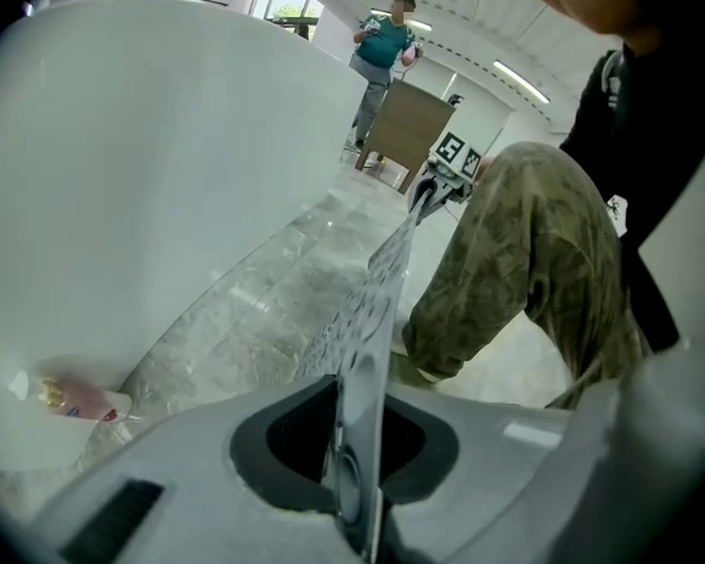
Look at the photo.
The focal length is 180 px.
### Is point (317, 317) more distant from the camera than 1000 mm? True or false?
false

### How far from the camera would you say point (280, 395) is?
around 73 mm

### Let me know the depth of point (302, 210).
around 724 mm

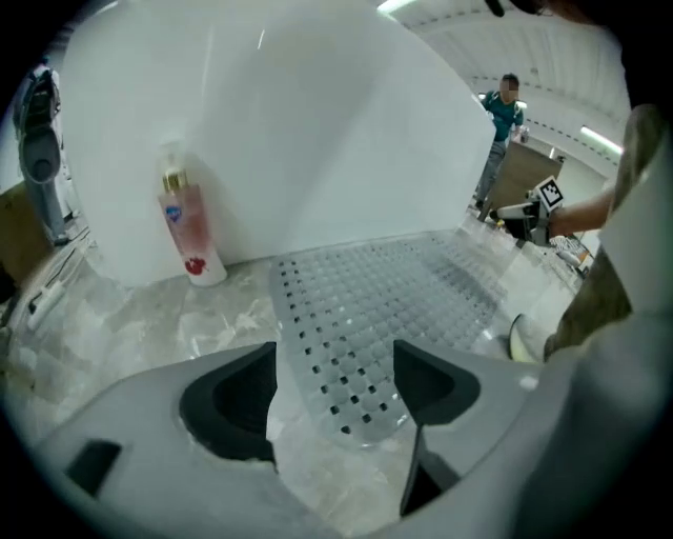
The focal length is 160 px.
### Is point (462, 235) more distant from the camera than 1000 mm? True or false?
false

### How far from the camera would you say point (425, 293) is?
around 353 mm

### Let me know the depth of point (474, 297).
around 368 mm

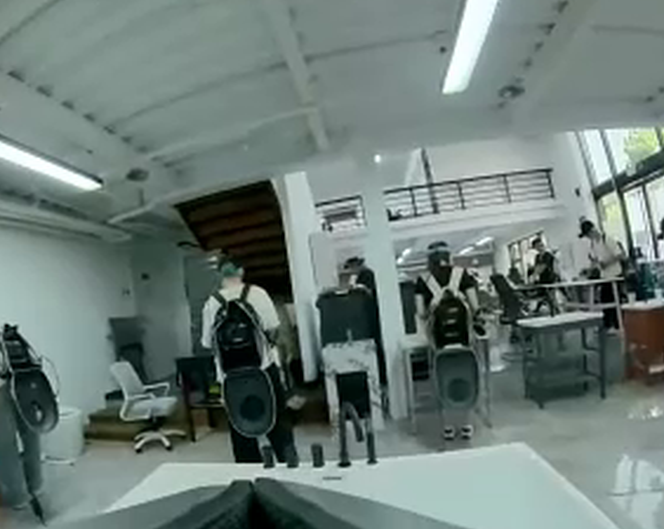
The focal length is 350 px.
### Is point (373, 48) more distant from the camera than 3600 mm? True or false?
false

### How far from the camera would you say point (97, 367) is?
around 3635 mm

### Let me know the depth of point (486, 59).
around 2835 mm

